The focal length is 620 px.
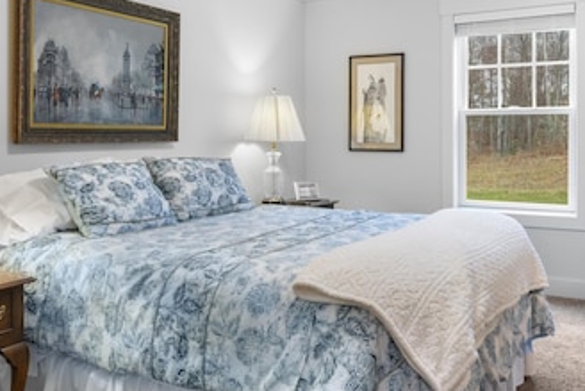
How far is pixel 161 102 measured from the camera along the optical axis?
400 cm

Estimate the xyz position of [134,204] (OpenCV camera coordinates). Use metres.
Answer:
(-0.77, 0.04, 3.12)

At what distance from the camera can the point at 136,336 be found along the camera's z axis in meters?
2.38

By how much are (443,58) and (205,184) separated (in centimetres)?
237

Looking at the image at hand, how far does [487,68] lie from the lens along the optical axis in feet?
15.9

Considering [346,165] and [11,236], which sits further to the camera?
[346,165]

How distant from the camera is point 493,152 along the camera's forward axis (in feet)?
16.0

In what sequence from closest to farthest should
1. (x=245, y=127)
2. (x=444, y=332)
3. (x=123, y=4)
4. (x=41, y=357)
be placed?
(x=444, y=332) → (x=41, y=357) → (x=123, y=4) → (x=245, y=127)

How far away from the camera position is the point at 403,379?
1.97 metres

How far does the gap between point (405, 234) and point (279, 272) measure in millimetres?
622

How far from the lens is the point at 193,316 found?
2256mm

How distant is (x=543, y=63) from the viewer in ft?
15.1

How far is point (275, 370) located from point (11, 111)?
1999 mm

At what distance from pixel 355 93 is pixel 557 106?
5.41 ft

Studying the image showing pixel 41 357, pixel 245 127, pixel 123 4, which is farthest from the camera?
pixel 245 127

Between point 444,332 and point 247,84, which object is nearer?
point 444,332

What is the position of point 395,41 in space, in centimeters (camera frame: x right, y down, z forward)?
(87, -130, 510)

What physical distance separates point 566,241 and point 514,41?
62.0 inches

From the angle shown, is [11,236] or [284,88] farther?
[284,88]

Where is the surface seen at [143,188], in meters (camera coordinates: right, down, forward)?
(-0.76, -0.04, 3.22)

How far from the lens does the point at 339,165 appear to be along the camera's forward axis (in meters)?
5.46

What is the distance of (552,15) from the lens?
14.6ft

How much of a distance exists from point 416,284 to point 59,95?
2.27 m
